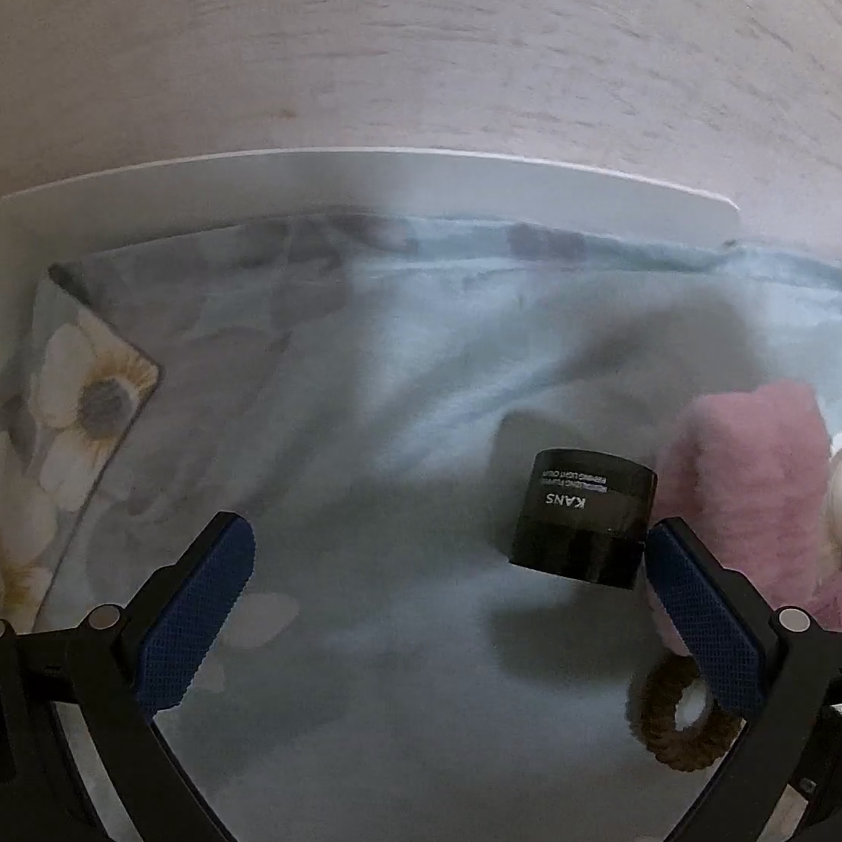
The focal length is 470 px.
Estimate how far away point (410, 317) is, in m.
0.16
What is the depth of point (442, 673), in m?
0.13
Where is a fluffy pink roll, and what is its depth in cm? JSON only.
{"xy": [753, 480], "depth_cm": 11.6}
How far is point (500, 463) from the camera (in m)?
0.15
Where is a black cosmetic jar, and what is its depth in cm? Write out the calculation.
Location: (579, 523)
Edges: (570, 579), (598, 452)
Span in pixels = sqrt((598 - 570)**2 + (579 - 452)**2) = 130 px
Physical span ~ 3.5 cm
Depth = focal length * physical span / span in pixels = 470 * 3.5 / 130 = 12.7 cm
